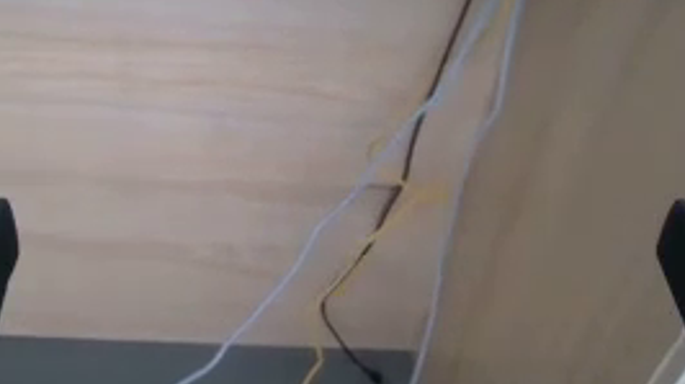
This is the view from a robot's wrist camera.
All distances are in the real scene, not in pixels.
The distance separating pixel (x=382, y=63) and pixel (x=99, y=233) is roughly 42.0 cm.
In this image, the depth of pixel (x=93, y=161) is roughly 100.4 cm.
Looking at pixel (x=99, y=233) and pixel (x=382, y=63), the one further back is pixel (x=99, y=233).
